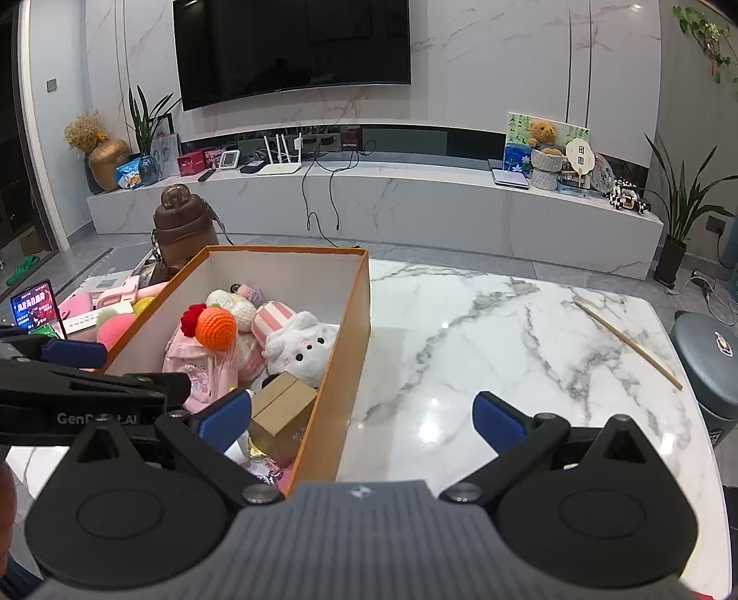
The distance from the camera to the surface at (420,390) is 36.9 centimeters.
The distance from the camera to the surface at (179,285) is 36.3 centimeters.
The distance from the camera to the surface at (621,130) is 108.3 centimeters.
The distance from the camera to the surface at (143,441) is 7.5 centimeters.
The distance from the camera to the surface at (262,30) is 113.0 centimeters.
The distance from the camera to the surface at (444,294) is 50.6 centimeters.
